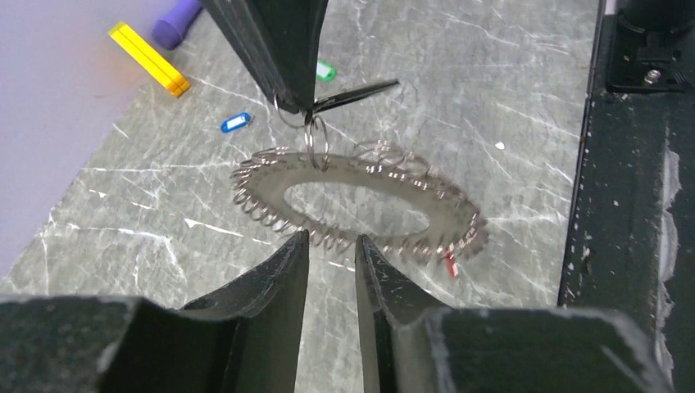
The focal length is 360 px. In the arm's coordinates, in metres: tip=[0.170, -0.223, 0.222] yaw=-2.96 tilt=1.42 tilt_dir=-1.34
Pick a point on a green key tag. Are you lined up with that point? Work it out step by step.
Green key tag: pixel (324, 77)
Spot straight below the gripper: (408, 327)
Gap right in the picture ≈ -0.093 m
Gap up in the picture ≈ 0.343 m
Picture right, in the arm's axes = (cos(yaw), sin(yaw)) = (cos(-2.96), sin(-2.96)) = (-0.984, -0.181)
Picture up, in the arm's axes = (-sin(yaw), cos(yaw)) = (0.181, -0.984)
Move = gap right · picture right + gap up · picture up = -0.093 · (-0.984, -0.181) + 0.343 · (0.181, -0.984) = (0.154, -0.321) m
New position = tip + move = (0.170, -0.223) + (0.154, -0.321) = (0.324, -0.544) m
Distance to move = √(0.154² + (-0.321)²) = 0.356 m
Lined up (within 0.02 m)? 0.356 ≥ 0.02, so no
